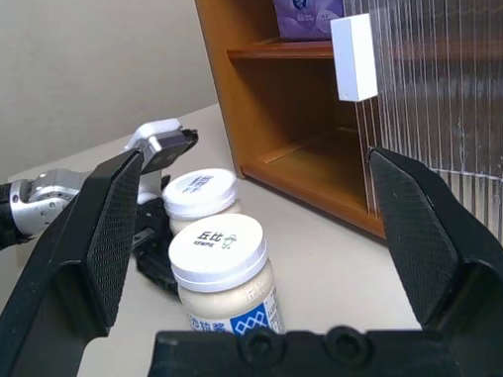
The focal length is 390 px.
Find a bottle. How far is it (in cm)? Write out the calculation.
Pixel: (204, 193)
Edge pixels: (165, 210), (236, 184)
Apparent size = √((236 − 165)² + (210 − 184)²) = 76 px
Physical size ≈ 5.5 cm
Depth = focal length × physical size ÷ apparent size = 390 × 5.5 ÷ 76 = 28.2 cm
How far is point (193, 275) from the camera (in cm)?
20.4
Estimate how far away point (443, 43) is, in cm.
21.9
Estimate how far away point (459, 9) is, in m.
0.205
